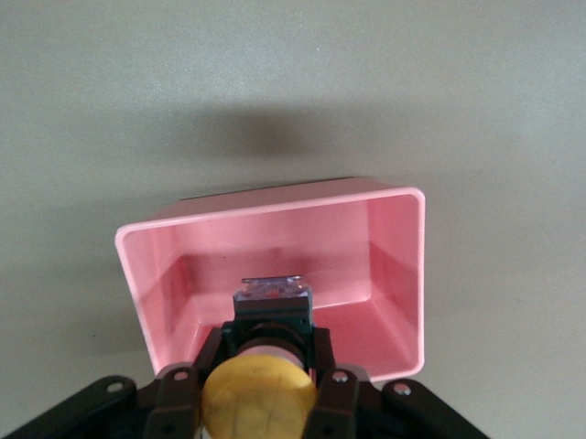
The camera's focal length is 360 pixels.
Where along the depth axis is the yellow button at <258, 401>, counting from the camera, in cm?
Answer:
10.7
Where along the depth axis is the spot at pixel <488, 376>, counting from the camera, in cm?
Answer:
29.7
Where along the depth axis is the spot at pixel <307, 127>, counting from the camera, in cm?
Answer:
22.2
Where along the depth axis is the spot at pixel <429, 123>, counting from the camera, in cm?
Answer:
23.0
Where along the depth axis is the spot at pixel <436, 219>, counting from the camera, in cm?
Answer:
25.0
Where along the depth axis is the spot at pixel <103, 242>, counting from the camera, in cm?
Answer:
22.9
